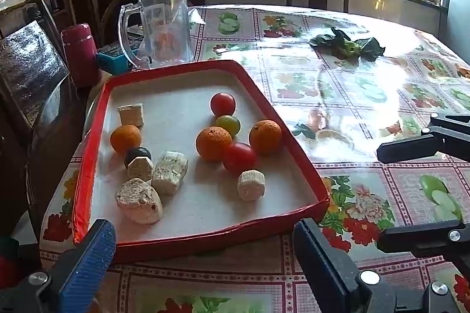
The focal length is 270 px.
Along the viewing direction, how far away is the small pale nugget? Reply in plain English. The depth is 233 millimetres.
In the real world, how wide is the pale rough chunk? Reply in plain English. Approximately 33 millimetres.
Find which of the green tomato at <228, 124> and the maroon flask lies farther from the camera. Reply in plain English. The maroon flask, it's more distant.
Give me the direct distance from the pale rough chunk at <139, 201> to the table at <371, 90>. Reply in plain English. Roughly 397 millimetres in a straight line.
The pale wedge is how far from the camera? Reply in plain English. The pale wedge sits about 321 millimetres away.
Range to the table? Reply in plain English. Approximately 380 millimetres.
